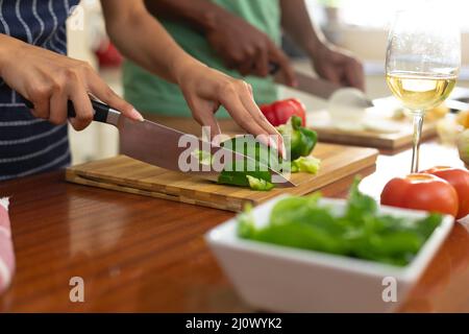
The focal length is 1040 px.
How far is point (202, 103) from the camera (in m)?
1.27
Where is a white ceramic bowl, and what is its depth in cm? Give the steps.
Location: (316, 269)
Endpoints: (222, 267), (420, 273)
Apparent size = √((420 − 222)² + (273 − 267)²) = 198 px
True size ≈ 15.4 cm
Depth = focal length × true size ÷ apparent size = 1040 × 15.4 ÷ 198 = 80.9 cm
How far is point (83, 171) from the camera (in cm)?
120.1
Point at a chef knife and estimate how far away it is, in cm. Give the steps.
Location: (165, 144)
Endpoints: (25, 100), (294, 186)
Apparent size = √((294 − 25)² + (186 − 100)²) = 282 px
True size ≈ 31.0 cm
Depth = focal length × true size ÷ apparent size = 1040 × 31.0 ÷ 282 = 114.3 cm
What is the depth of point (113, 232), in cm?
101.7
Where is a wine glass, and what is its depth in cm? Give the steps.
Location: (421, 63)
Endpoints: (413, 171), (425, 8)
Apparent size = √((425 − 413)² + (171 − 8)²) = 163 px
True size ≈ 17.8 cm
Depth = focal length × true size ÷ apparent size = 1040 × 17.8 ÷ 163 = 113.6 cm
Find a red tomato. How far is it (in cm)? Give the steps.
Location: (421, 194)
Endpoints: (383, 190), (457, 198)
Apparent size = √((457 − 383)² + (198 − 190)²) = 74 px
True size ≈ 7.3 cm
Depth = focal length × true size ÷ apparent size = 1040 × 7.3 ÷ 74 = 102.6 cm
